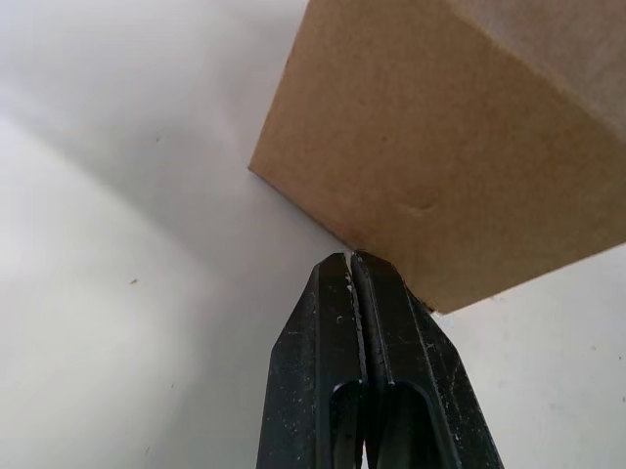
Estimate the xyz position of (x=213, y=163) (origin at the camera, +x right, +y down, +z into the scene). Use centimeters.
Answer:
(-2.9, -2.0, 11.1)

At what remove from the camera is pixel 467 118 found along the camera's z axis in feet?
0.20

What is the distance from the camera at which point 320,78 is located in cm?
7.1

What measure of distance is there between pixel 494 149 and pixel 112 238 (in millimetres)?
88

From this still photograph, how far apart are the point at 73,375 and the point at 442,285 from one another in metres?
0.09

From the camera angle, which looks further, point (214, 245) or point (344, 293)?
point (214, 245)

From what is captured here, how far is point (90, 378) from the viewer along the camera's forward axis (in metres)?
0.08

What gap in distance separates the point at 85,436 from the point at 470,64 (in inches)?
3.93

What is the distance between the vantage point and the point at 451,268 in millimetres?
87

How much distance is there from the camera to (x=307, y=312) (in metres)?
0.07

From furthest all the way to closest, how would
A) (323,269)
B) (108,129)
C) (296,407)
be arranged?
(108,129)
(323,269)
(296,407)

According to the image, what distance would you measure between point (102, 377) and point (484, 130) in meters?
0.09

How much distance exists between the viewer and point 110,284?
0.09m

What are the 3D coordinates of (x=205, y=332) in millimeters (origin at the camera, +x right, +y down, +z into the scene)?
(-26, 24, 92)

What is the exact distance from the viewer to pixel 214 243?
10.1 cm

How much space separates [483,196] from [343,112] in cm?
3.0

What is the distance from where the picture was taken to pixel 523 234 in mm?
71

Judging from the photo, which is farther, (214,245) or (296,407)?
(214,245)

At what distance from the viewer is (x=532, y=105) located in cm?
5.7

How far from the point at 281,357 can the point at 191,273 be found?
4.3 cm

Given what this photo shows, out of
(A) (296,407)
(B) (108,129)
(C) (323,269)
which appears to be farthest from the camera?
(B) (108,129)

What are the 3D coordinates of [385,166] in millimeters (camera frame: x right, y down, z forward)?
(14, -13, 76)

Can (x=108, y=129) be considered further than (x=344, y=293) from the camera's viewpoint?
Yes
